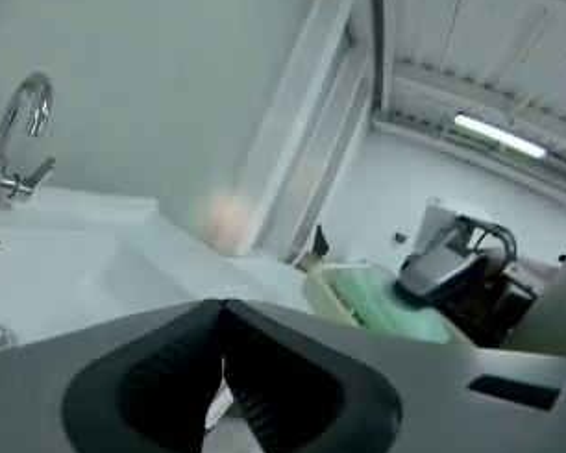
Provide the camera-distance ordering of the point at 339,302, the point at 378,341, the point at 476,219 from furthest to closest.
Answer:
1. the point at 476,219
2. the point at 339,302
3. the point at 378,341

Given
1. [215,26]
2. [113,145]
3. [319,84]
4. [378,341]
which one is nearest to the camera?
[378,341]

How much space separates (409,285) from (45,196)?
62.1 centimetres

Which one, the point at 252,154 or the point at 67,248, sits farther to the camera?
the point at 252,154

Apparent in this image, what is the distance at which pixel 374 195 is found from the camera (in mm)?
4001

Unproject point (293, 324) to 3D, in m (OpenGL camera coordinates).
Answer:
(0.004, -0.034, -0.097)

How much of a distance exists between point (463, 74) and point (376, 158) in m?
1.668

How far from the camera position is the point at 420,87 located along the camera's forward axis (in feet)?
9.160

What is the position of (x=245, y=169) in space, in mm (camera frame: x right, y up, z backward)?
(-203, 313, -1501)

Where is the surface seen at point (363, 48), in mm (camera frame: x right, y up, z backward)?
(777, 1512, -2158)

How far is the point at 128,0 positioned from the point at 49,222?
23.13 inches

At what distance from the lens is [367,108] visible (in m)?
3.214

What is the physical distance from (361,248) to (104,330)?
13.847 ft

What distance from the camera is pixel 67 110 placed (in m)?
0.502

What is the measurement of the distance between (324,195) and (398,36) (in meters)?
1.768

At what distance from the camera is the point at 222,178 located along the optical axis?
134.2cm

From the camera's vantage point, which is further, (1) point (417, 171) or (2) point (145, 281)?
(1) point (417, 171)

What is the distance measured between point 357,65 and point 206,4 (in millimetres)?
1853

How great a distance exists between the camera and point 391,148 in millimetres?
3889

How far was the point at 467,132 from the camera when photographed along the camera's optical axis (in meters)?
3.435

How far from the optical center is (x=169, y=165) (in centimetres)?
94.5

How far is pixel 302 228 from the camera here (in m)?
3.112

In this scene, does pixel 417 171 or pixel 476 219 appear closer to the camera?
pixel 476 219
